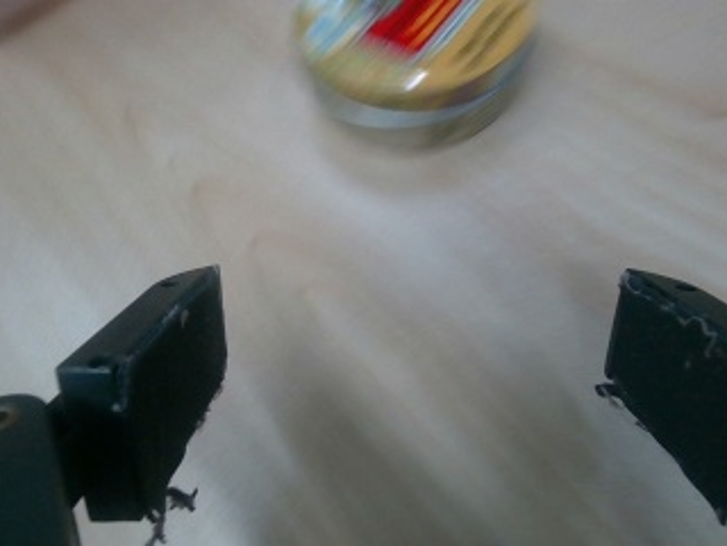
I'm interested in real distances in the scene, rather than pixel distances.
The distance separating the spot at pixel (157, 431) and the spot at pixel (205, 292) is roughly 2.6 cm.
Depth comparison of the spot at pixel (173, 123) and the spot at pixel (205, 292): the farther is the spot at pixel (173, 123).
The camera's distance to the spot at pixel (355, 237) comes out to 13.8 cm.
The camera is separated from the spot at pixel (319, 362) by 12.5 cm.
